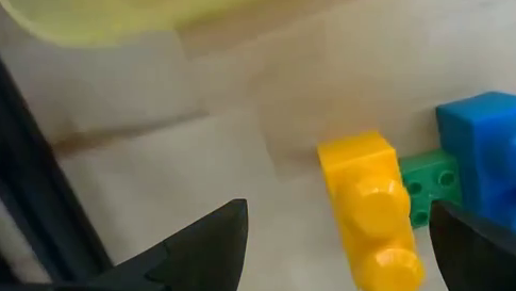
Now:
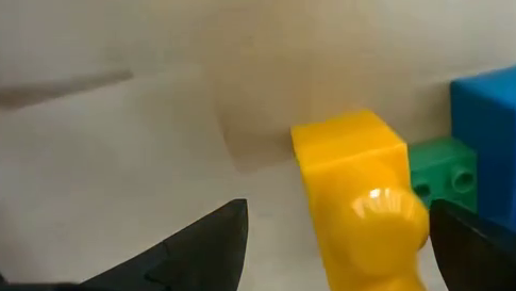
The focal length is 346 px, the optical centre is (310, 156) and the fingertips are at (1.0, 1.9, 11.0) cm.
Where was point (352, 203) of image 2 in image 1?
[358, 185]
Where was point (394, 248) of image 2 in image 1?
[389, 215]
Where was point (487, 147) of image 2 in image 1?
[462, 153]
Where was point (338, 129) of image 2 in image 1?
[352, 143]
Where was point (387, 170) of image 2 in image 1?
[382, 165]
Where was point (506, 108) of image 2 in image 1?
[466, 123]
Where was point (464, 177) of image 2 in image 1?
[447, 176]
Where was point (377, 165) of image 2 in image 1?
[375, 162]
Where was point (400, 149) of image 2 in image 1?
[391, 152]
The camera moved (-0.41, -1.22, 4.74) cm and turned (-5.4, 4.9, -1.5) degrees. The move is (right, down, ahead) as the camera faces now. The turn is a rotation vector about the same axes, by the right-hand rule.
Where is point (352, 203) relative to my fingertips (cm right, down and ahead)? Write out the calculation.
Same point in image 1: (358, 185)
Lens distortion: small
With the camera's turn undone = (358, 185) rotated by (5.4, -4.9, 1.5) degrees = (328, 153)
Shift in y = 153 - 203 = -50 px
Pixels from centre = 153 - 156 = -3 px
Depth = (focal length · move down - pixels from centre · move ahead) / shift = (346 · (-1.22) - (-3) · 4.74) / (-50) = (-422.12 - (-14.22)) / (-50) = -407.9 / (-50) = 8.2 cm
Right of the camera = (x - centre x) · depth / focal length = (352 - 310) · 8.2 / 346 = 1.0 cm
Down from the camera = (y - centre y) · depth / focal length = (203 - 156) · 8.2 / 346 = 1.1 cm
Offset = (right, down, depth) - fingertips = (1.0, 1.1, 8.2) - (1.0, 1.9, 11.0) = (0.0, -0.8, -2.8) cm
Between the fingers? maybe
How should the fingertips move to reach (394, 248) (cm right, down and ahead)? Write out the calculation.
Same point in image 1: (389, 215)
Lens distortion: small
With the camera's turn undone = (389, 215) rotated by (5.4, -4.9, 1.5) degrees = (357, 183)
Shift in y = 183 - 248 = -65 px
Pixels from centre = 183 - 156 = 27 px
Depth = (focal length · move down - pixels from centre · move ahead) / shift = (346 · (-1.22) - 27 · 4.74) / (-65) = (-422.12 - 127.98) / (-65) = -550.1 / (-65) = 8.5 cm
Right of the camera = (x - centre x) · depth / focal length = (394 - 310) · 8.5 / 346 = 2.1 cm
Down from the camera = (y - centre y) · depth / focal length = (248 - 156) · 8.5 / 346 = 2.3 cm
Offset = (right, down, depth) - fingertips = (2.1, 2.3, 8.5) - (1.0, 1.9, 11.0) = (1.1, 0.4, -2.5) cm
Between the fingers? yes
